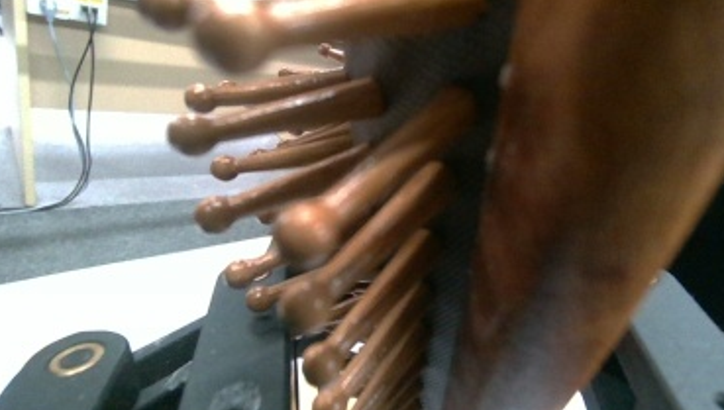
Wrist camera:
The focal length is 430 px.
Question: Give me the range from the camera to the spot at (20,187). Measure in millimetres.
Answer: Roughly 1414 millimetres from the viewpoint.

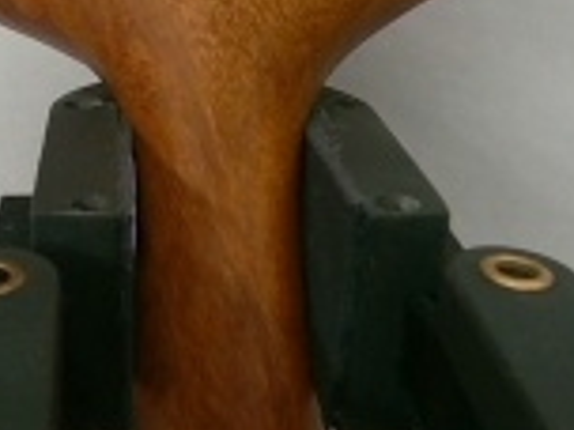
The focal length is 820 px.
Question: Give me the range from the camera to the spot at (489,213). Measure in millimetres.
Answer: Roughly 145 millimetres from the viewpoint.

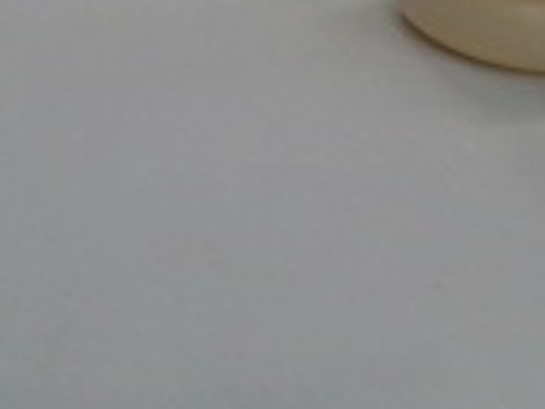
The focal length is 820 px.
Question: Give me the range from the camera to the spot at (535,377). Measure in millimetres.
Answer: Roughly 207 millimetres from the viewpoint.

